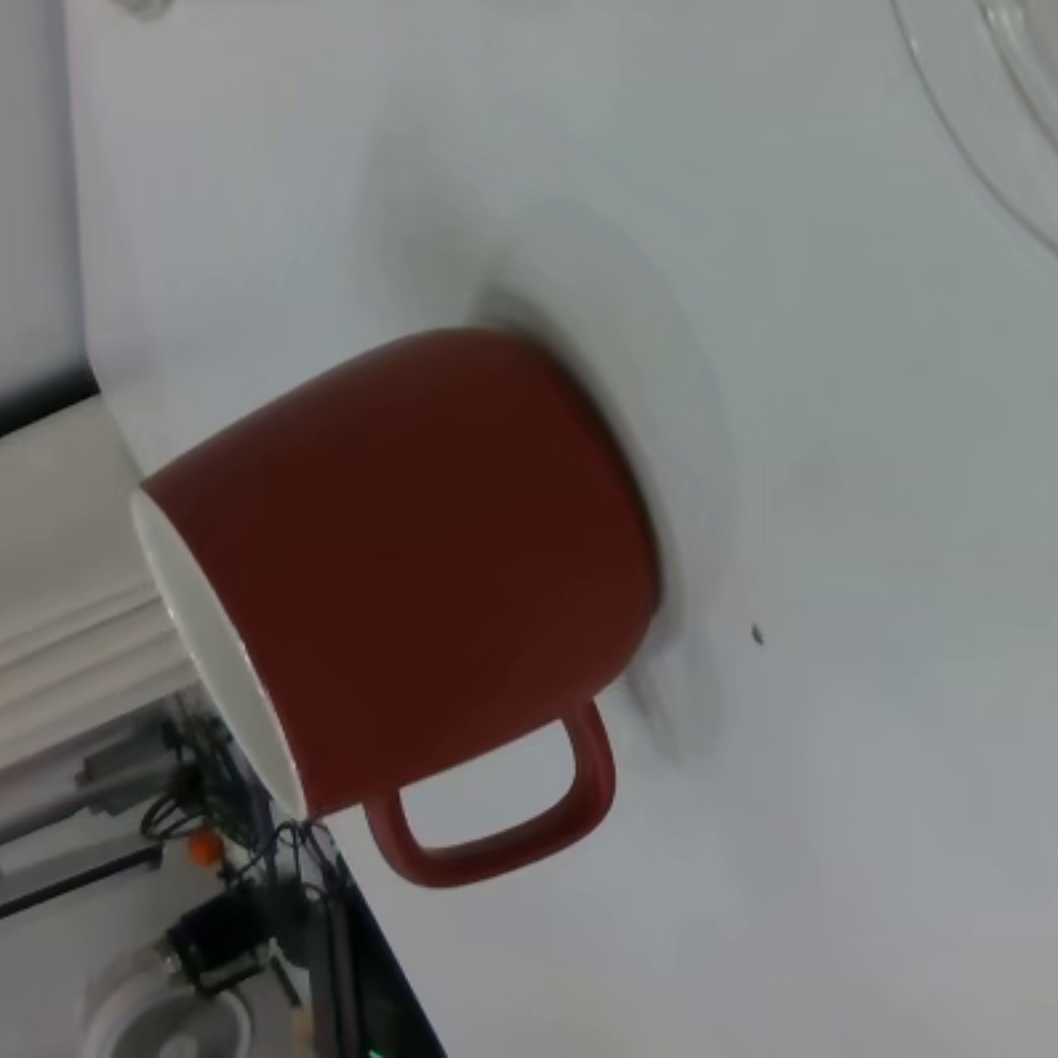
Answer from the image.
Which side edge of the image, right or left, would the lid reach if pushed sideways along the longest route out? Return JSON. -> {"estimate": "left"}
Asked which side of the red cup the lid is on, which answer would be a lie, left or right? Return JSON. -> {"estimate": "left"}
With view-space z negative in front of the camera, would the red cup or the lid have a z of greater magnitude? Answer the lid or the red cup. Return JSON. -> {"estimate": "the red cup"}
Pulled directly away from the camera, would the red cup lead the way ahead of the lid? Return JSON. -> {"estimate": "yes"}
